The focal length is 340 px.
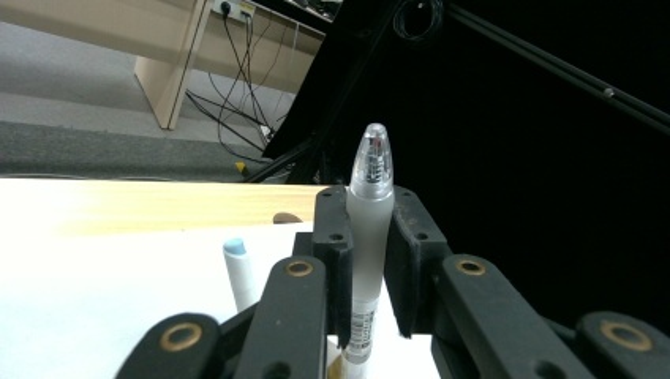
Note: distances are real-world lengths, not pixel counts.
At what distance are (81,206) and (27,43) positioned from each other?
198.4cm

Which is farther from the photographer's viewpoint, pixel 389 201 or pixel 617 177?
pixel 617 177

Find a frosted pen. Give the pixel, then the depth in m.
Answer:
[372,229], 0.093 m

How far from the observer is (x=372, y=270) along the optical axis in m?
0.10

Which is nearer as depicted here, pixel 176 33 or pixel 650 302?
pixel 650 302

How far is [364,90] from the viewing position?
4.694 feet

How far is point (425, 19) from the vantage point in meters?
1.24

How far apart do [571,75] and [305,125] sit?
1009 mm

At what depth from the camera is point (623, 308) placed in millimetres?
949

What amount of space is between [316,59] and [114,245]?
129.7 centimetres

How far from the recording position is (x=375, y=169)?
0.281 feet

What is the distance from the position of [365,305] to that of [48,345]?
0.741 ft

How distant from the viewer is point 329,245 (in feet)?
0.25

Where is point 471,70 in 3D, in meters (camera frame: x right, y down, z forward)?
(0.468, -0.409, 1.167)

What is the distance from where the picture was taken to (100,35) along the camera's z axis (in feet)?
4.26

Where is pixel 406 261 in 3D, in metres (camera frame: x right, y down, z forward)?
(0.017, 0.016, 0.079)

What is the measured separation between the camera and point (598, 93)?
3.112 ft

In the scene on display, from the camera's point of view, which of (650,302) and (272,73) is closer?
(650,302)
